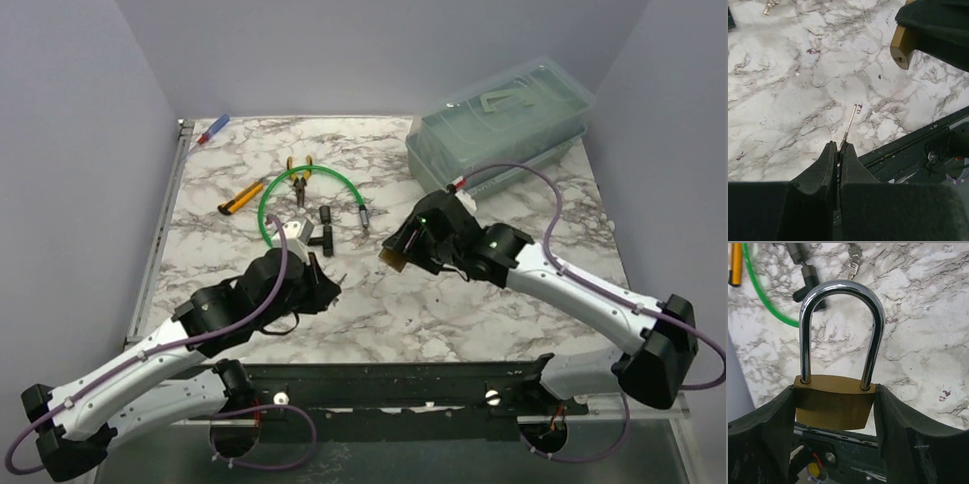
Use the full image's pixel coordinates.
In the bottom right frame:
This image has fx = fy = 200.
The real-world width of the brass padlock at (832, 401) is close to 0.047 metres.
In camera coordinates, the brass padlock at (832, 401) has a depth of 0.135 metres.
